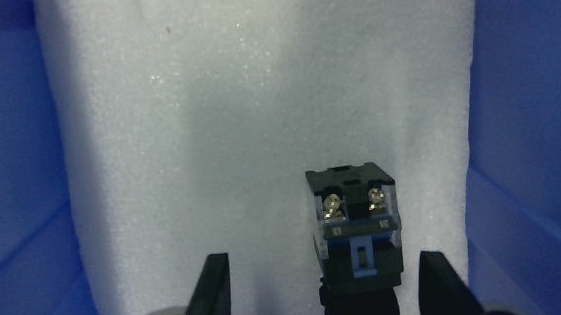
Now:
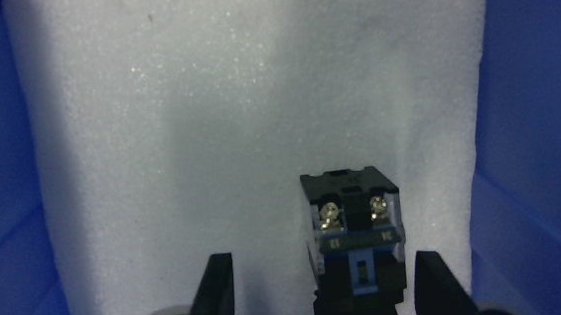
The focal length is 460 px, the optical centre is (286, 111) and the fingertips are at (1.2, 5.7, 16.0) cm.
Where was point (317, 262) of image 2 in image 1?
[321, 249]
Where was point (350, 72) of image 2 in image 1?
[350, 75]
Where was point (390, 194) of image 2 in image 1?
[387, 185]
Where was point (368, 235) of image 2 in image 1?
[368, 223]
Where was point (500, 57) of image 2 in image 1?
[491, 59]
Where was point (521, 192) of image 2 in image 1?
[514, 186]
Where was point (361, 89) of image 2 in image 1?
[361, 91]
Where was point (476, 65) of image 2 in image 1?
[467, 67]
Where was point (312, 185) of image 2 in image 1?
[315, 178]
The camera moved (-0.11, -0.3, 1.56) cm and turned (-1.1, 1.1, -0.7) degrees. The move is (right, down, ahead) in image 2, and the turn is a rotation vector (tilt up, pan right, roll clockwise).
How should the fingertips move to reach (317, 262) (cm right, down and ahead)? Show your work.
Same point in image 1: (321, 249)
Lens distortion: small
Corrected for the turn = (321, 249) rotated by (1.1, -1.1, 0.7) degrees = (310, 240)
Disparity in y = 240 - 262 = -22 px
Pixels from centre = 240 - 111 = 129 px
Depth = (focal length * move down - pixels from centre * move ahead) / disparity = (460 * (-0.3) - 129 * 1.56) / (-22) = (-138 - 201.24) / (-22) = -339.24 / (-22) = 15.4 cm
Right of the camera = (x - centre x) * depth / focal length = (317 - 286) * 15.4 / 460 = 1.0 cm
Down from the camera = (y - centre y) * depth / focal length = (262 - 111) * 15.4 / 460 = 5.1 cm
Offset = (right, down, depth) - fingertips = (1.0, 5.1, 15.4) - (1.2, 5.7, 16.0) = (-0.2, -0.6, -0.6) cm
Between the fingers? yes
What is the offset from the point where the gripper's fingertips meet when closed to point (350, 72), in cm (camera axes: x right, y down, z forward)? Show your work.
Same point in image 1: (350, 75)
Lens distortion: small
Corrected for the turn = (350, 75) rotated by (1.1, -1.1, 0.7) degrees = (342, 67)
Disparity in x = 342 - 350 = -8 px, too small to triangulate
Estimated depth ≈ 17.1 cm
Right of the camera = (x - centre x) * depth / focal length = (350 - 286) * 17.1 / 460 = 2.4 cm
Down from the camera = (y - centre y) * depth / focal length = (72 - 111) * 17.1 / 460 = -1.4 cm
Offset = (right, down, depth) - fingertips = (2.4, -1.4, 17.1) - (1.2, 5.7, 16.0) = (1.2, -7.1, 1.1) cm
Between the fingers? no
